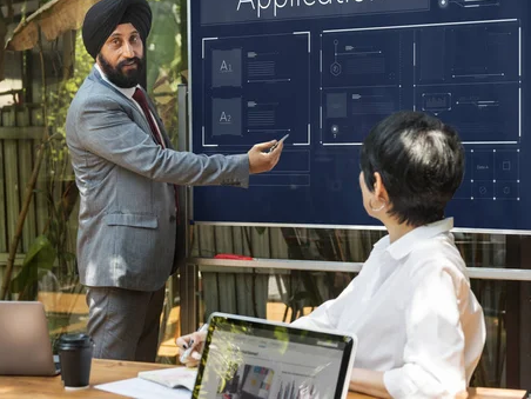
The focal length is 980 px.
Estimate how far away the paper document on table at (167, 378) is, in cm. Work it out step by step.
Edge pixels: (138, 373), (195, 381)
Physical span ≈ 12.8 cm
Span in pixels = √((195 − 138)² + (381 − 373)²) = 58 px
Depth = focal length × physical span / span in pixels = 980 × 12.8 / 58 = 216.3 cm
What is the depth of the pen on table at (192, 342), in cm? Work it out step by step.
Edge pixels: (203, 324), (193, 366)
Physical span ≈ 9.7 cm
Span in pixels = √((203 − 193)² + (366 − 324)²) = 43 px
Depth = focal length × physical span / span in pixels = 980 × 9.7 / 43 = 221.1 cm
